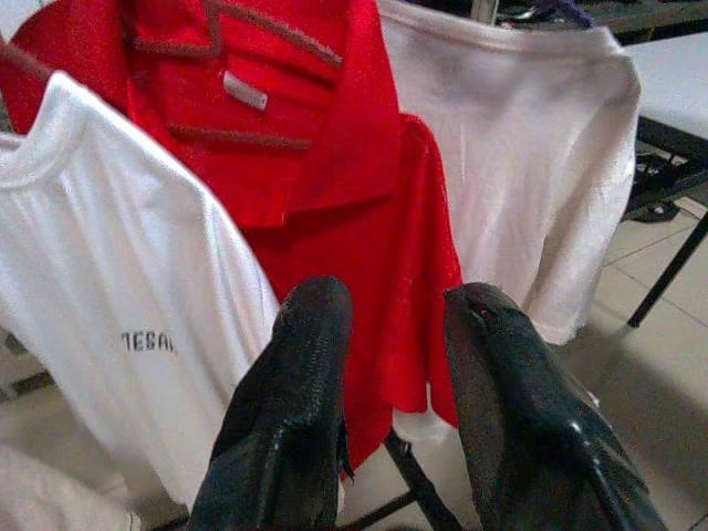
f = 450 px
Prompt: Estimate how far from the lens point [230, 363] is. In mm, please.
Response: The camera is 282mm from point [230, 363].

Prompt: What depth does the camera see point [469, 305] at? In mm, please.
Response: 85mm or so.

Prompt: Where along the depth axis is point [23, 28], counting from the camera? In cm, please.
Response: About 28.6cm.

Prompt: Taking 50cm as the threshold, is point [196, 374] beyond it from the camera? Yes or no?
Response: no

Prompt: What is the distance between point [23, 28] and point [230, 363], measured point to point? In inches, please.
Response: Estimated: 9.8in.

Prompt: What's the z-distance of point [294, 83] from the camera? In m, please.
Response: The depth is 0.273m.

